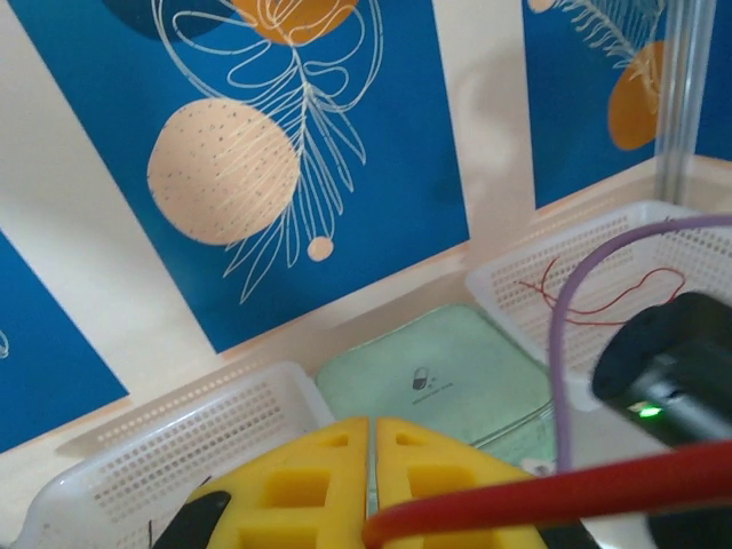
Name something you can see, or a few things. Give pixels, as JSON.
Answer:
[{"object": "taut red cable", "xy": [549, 493]}]

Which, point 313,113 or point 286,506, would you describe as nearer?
point 286,506

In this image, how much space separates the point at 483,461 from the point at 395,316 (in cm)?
64.7

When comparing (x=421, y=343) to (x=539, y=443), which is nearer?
(x=539, y=443)

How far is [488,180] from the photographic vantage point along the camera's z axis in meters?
0.671

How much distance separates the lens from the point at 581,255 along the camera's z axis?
28.19 inches

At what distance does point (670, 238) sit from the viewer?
69.1 cm

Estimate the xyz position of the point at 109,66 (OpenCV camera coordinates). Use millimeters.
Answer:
(-257, -206, 444)

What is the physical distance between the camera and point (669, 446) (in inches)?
7.88

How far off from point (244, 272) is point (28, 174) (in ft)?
0.825

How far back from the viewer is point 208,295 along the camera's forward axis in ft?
1.926

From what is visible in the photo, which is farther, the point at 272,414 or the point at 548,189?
the point at 548,189

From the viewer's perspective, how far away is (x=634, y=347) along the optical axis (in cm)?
22.1

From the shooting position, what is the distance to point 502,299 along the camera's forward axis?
69.4 centimetres

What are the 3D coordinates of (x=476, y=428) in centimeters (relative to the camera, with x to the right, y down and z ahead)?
(11.4, 16.1, 46.8)

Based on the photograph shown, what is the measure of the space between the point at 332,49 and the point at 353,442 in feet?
1.711

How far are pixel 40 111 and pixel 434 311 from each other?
51.0 cm

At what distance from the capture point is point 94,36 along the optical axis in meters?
0.429
